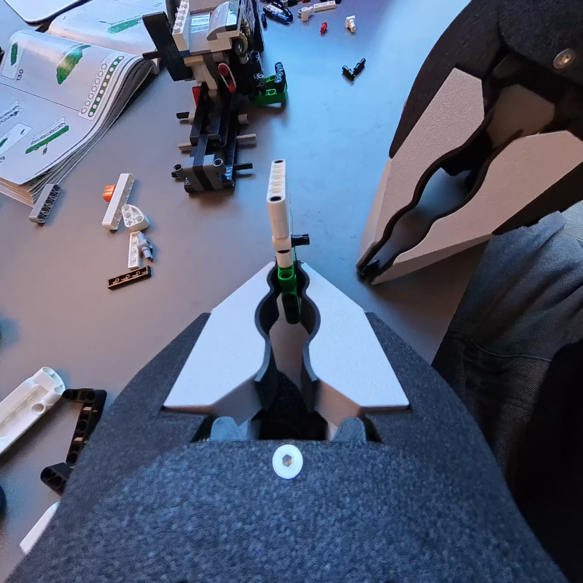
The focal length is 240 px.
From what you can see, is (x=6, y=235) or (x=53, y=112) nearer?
(x=6, y=235)

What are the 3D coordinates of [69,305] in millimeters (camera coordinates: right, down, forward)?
(-163, 10, 180)

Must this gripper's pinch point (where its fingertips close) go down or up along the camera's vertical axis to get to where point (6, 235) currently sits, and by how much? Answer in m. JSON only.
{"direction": "up", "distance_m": 0.034}

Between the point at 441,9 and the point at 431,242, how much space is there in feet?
0.989

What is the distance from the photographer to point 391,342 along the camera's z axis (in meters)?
0.083

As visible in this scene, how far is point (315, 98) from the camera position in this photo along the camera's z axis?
228 millimetres

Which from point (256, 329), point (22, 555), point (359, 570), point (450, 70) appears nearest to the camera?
point (359, 570)

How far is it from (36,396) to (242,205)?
0.185 metres

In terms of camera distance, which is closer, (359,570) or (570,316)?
(359,570)

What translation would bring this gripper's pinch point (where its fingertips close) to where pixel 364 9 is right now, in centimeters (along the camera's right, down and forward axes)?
(7.9, -29.3, 11.4)

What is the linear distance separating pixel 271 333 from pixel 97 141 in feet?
0.863

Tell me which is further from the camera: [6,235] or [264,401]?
[6,235]

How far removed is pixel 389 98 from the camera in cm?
21.7

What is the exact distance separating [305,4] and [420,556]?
44.6 centimetres

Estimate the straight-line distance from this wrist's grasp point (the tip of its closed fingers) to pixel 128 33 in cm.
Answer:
35.2

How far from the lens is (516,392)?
0.209 metres

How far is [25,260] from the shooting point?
19.9 cm

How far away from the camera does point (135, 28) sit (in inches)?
11.00

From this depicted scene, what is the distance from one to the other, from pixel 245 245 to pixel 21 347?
0.173m

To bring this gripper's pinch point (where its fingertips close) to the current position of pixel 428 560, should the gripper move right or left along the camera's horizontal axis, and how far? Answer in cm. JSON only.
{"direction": "right", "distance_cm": 2.2}

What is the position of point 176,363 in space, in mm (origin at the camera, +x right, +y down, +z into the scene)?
(-35, 22, 75)

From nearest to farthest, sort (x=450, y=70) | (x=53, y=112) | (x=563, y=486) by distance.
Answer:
(x=450, y=70) → (x=563, y=486) → (x=53, y=112)

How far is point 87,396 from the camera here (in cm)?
14.8

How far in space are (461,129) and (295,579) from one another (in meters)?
0.158

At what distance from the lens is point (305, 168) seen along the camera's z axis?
0.201 metres

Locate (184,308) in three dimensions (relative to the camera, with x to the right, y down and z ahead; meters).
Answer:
(-0.074, 0.012, 0.170)

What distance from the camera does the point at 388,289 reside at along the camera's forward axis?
6.26 inches
